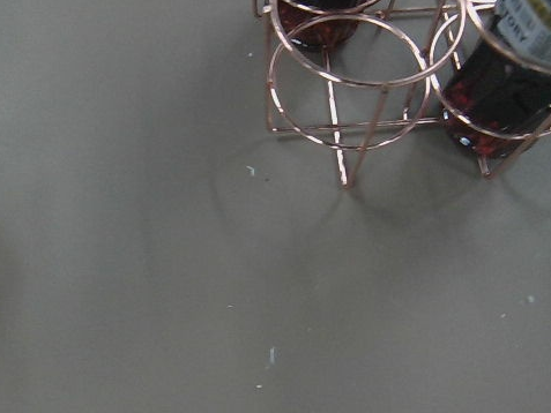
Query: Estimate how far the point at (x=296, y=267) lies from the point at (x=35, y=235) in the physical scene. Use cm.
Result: About 16.0 cm
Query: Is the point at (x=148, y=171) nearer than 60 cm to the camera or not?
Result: Yes
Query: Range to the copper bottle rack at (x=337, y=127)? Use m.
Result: About 0.350 m
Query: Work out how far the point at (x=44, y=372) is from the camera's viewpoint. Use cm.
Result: About 29.6 cm
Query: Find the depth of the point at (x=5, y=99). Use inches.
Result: About 14.0 in
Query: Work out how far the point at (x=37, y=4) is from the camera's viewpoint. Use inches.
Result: About 15.1 in
